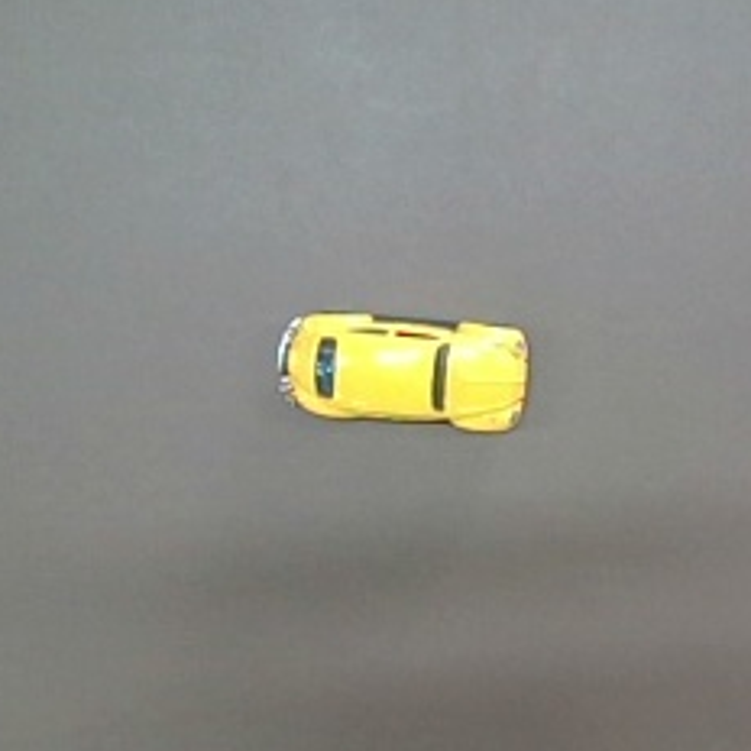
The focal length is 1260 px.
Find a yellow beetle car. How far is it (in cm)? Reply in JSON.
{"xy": [347, 360], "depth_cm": 54.7}
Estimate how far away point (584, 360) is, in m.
0.579
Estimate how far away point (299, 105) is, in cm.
55.7
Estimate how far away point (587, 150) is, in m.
0.563
